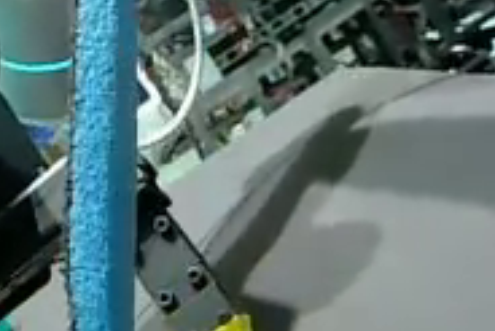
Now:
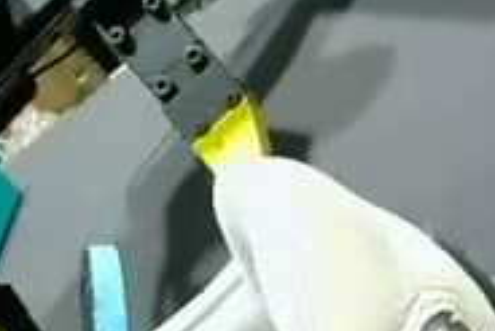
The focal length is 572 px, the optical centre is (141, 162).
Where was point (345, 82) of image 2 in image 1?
[332, 257]
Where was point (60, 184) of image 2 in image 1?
[53, 325]
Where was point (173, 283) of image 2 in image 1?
out of view
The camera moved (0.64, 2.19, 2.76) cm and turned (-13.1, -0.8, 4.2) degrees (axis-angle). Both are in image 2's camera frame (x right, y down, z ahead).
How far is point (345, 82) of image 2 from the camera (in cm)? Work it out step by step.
Same point in image 1: (332, 257)
Lens distortion: too large to triangulate
Estimated depth: about 36.9 cm
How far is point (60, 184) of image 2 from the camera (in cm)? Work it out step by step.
Same point in image 1: (53, 325)
Lens distortion: too large to triangulate
Estimated depth: about 64.6 cm
